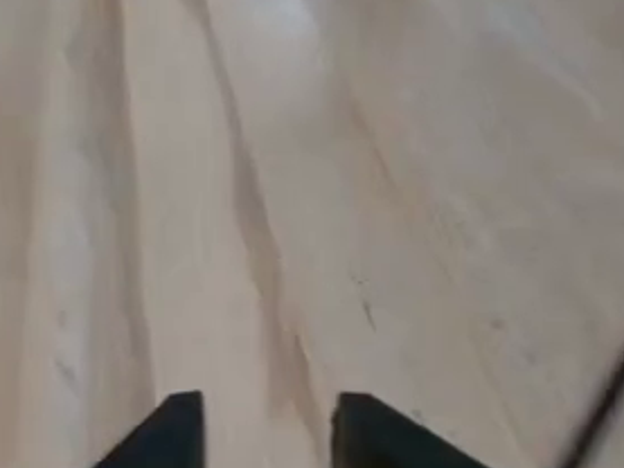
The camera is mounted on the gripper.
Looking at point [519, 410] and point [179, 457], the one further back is point [519, 410].
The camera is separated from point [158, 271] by 275 millimeters.
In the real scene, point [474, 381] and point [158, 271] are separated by 123 millimeters, point to point.
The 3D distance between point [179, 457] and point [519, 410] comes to 149 millimeters.
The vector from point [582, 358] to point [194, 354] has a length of 117 millimeters.
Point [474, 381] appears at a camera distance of 216 millimeters.
